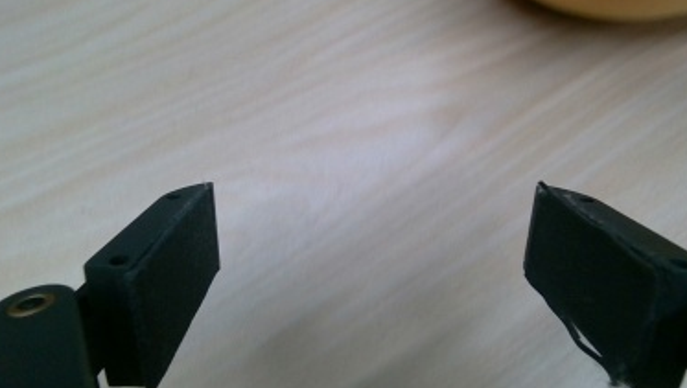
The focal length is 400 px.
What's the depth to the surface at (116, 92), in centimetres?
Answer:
about 17.3 centimeters
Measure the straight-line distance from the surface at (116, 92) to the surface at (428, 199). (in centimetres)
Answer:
about 14.1 centimeters
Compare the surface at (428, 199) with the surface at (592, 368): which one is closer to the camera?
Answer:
the surface at (592, 368)
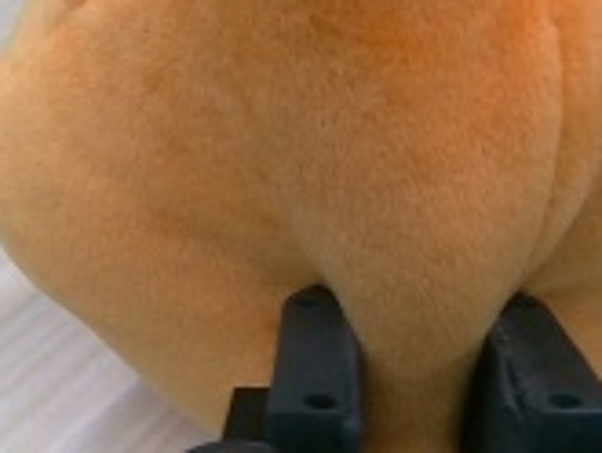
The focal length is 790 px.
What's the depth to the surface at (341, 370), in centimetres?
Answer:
about 8.2 centimeters
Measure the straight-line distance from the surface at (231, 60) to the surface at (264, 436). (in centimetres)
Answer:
about 5.0 centimeters
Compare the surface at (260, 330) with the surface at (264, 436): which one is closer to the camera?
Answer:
the surface at (264, 436)
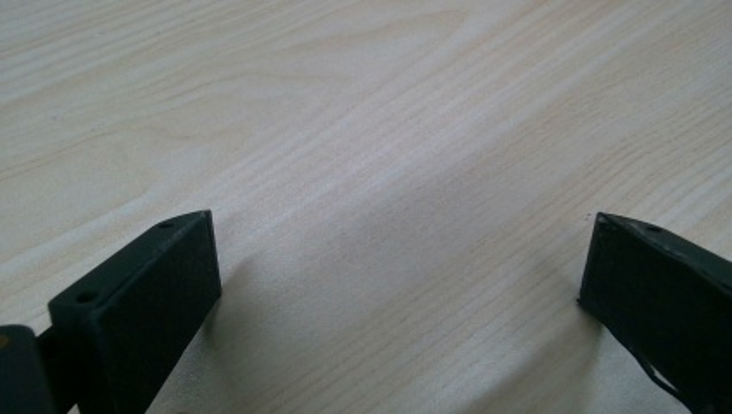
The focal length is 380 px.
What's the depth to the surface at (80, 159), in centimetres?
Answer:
about 11.8 centimeters
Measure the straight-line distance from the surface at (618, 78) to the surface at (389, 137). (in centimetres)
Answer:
about 8.4 centimeters
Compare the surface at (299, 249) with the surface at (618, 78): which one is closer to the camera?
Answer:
the surface at (299, 249)
